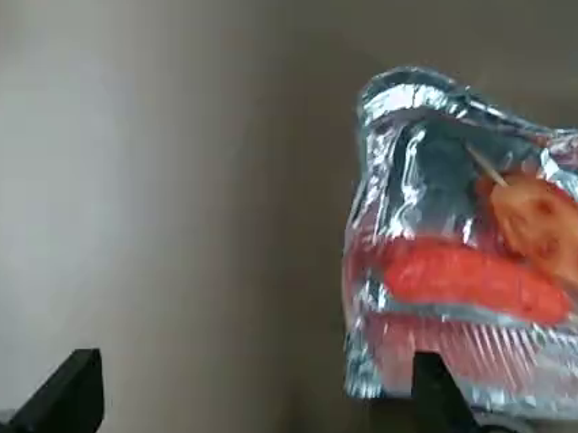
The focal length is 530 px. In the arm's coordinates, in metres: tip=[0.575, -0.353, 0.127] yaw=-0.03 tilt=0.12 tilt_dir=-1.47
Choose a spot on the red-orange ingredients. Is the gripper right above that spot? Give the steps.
Red-orange ingredients: at (571, 261)
Going straight down, the gripper lands at: (273, 224)
Offset right in the picture ≈ 0.136 m
Offset up in the picture ≈ -0.004 m
Picture right, in the arm's axes = (cos(yaw), sin(yaw)) = (cos(-0.03), sin(-0.03)) = (1.000, -0.030)
Picture up, in the arm's axes = (-sin(yaw), cos(yaw)) = (0.030, 1.000)
Move = offset right × picture right + offset up × picture up = 0.136 × (1.000, -0.030) + (-0.004) × (0.030, 1.000) = (0.136, -0.008) m
Target = tip + move = (0.575, -0.353) + (0.136, -0.008) = (0.711, -0.361) m
Distance to move = √(0.136² + (-0.008)²) = 0.136 m
Lined up (within 0.02 m)? 0.136 ≥ 0.02, so no
